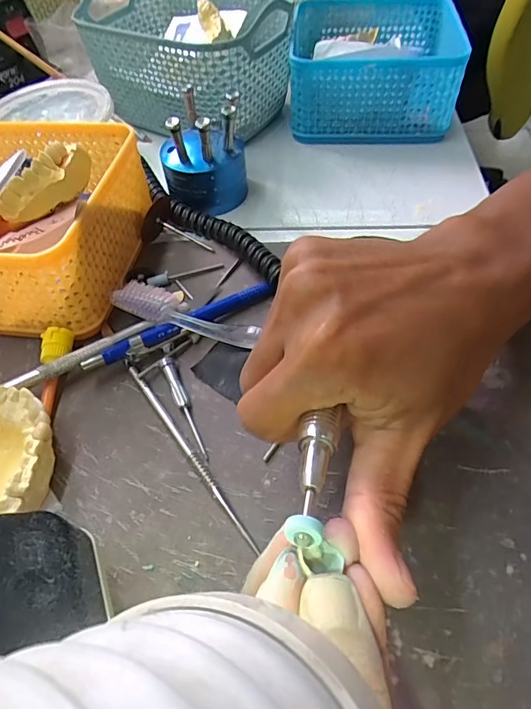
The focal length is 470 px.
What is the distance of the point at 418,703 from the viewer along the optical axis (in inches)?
6.47

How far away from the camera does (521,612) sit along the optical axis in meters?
0.179

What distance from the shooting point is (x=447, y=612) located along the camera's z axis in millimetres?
180

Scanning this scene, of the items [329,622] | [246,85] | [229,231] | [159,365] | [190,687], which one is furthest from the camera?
[246,85]

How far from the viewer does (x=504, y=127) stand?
45.33 inches

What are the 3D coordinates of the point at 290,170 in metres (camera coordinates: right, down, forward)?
(0.019, -0.146, 0.368)

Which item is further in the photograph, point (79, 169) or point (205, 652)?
point (79, 169)

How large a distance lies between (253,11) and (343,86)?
11.9 centimetres

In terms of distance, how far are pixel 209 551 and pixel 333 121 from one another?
0.326m

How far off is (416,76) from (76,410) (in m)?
0.323

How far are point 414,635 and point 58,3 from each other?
2.277 ft

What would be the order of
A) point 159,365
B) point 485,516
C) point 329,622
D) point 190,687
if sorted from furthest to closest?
1. point 159,365
2. point 485,516
3. point 329,622
4. point 190,687

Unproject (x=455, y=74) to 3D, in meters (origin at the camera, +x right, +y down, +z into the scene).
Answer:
(0.135, -0.200, 0.335)

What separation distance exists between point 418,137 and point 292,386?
307mm

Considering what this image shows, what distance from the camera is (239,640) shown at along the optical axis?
6.8 centimetres

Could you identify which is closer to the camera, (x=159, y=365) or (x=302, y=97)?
(x=159, y=365)

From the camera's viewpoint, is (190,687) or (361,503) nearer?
(190,687)

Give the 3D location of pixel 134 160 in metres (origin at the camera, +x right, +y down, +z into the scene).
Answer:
(-0.081, -0.120, 0.285)

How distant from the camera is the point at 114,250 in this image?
0.272 m

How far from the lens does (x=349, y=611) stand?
0.124 m

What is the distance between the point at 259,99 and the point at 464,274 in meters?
0.269

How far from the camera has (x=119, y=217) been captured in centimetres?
27.4

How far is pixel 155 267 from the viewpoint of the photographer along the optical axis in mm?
306
